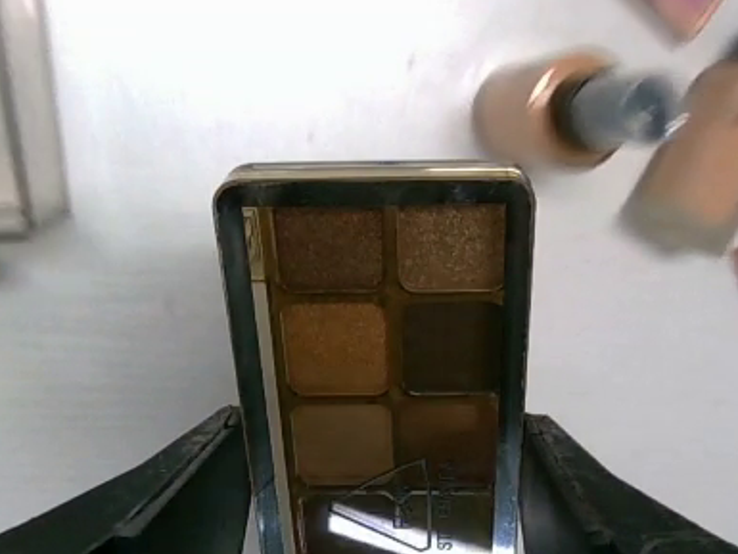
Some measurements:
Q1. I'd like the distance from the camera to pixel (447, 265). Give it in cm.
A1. ~12.6 cm

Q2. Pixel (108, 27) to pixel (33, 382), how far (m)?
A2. ~0.124 m

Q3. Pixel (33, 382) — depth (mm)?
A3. ~270 mm

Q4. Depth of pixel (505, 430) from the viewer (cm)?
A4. ~13.8 cm

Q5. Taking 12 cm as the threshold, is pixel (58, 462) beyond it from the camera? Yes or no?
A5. yes

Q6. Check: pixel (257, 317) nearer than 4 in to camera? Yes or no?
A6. no

